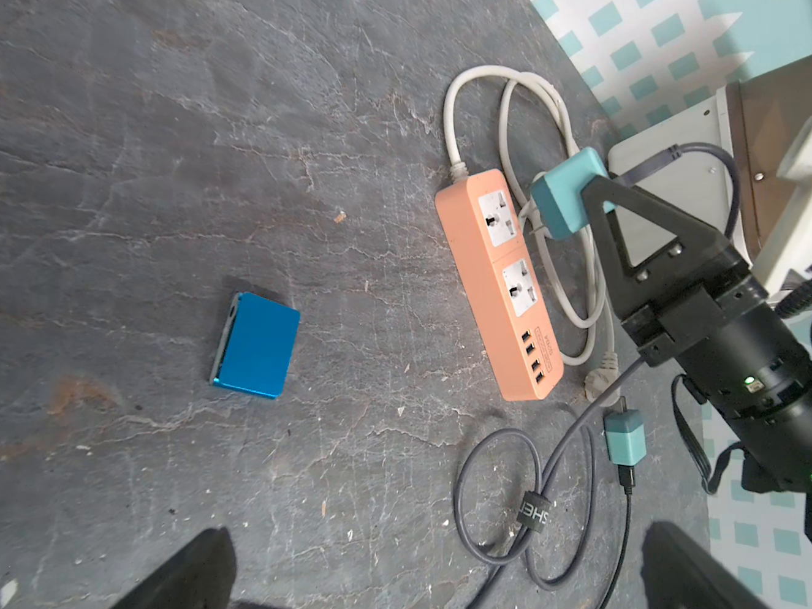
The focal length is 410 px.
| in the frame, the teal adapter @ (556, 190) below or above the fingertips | above |
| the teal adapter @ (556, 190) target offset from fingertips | 0.078m right; 0.040m up; 0.203m forward |
